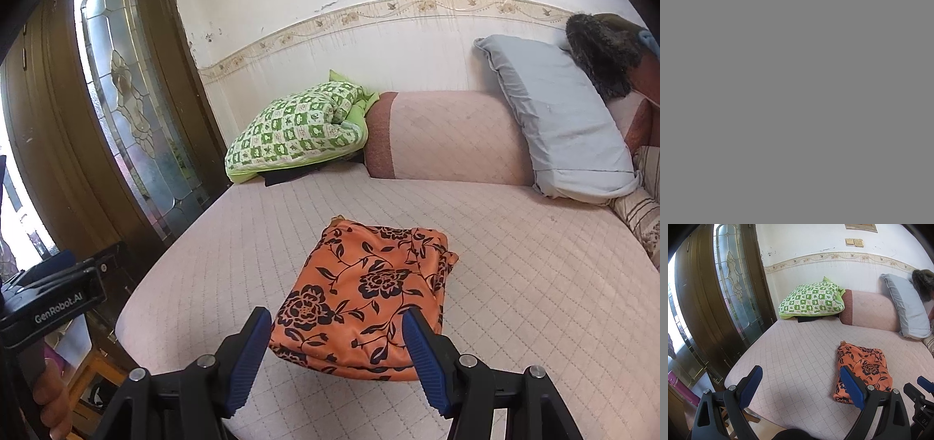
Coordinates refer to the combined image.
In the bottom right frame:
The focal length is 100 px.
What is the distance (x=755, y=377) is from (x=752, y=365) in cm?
47.8

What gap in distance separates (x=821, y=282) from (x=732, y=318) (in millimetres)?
888

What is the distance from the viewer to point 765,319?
1.20 m

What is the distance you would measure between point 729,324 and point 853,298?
1.09 m

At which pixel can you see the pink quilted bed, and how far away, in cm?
(801, 353), 52.8 cm

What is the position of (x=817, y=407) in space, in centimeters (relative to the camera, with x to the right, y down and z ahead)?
(6.0, 24.0, 28.9)

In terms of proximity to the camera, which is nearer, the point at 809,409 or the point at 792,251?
the point at 809,409

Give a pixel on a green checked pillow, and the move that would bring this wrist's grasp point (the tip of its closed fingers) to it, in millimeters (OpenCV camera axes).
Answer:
[813,299], offset (84, -298, 522)

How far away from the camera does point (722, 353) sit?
0.73m

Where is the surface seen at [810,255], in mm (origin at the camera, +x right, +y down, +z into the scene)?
(102, -851, 790)

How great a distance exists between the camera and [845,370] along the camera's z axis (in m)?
0.10

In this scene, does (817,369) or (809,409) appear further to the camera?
(817,369)

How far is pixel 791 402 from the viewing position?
320 mm

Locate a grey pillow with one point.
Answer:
(907, 307)

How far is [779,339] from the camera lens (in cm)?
66.5

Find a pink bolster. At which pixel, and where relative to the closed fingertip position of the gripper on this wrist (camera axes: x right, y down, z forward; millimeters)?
(869, 308), offset (511, -250, 479)

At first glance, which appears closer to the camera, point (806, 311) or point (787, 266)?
point (806, 311)

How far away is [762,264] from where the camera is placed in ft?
3.05

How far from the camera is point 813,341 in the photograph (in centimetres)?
59.5

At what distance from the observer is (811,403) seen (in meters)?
0.31

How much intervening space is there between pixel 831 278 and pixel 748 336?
105.3 centimetres
